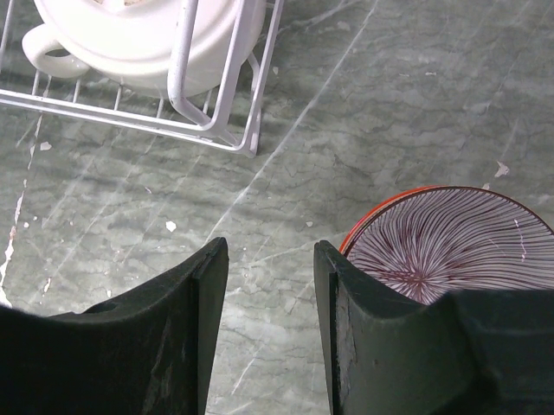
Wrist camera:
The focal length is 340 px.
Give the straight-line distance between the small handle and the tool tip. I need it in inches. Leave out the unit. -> 5.9
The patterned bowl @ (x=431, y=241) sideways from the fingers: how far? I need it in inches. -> right 3.4
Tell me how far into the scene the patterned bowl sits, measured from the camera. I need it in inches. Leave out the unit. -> 7.5
